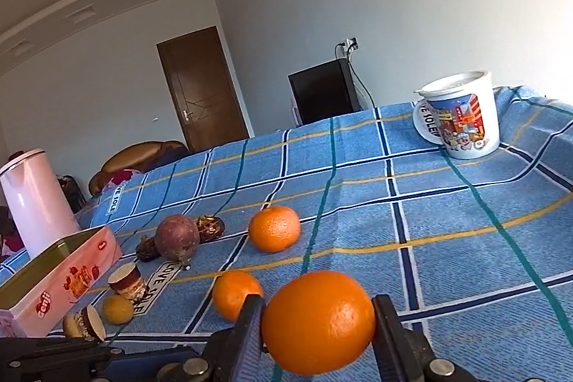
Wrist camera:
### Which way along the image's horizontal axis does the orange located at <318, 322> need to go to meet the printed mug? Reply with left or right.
right

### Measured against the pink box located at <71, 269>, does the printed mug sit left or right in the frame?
right

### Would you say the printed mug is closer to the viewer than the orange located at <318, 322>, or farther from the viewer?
farther

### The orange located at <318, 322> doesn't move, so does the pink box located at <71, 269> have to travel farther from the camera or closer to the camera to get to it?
closer

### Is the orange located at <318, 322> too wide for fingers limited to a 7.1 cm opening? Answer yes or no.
No

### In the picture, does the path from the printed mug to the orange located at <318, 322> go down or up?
down

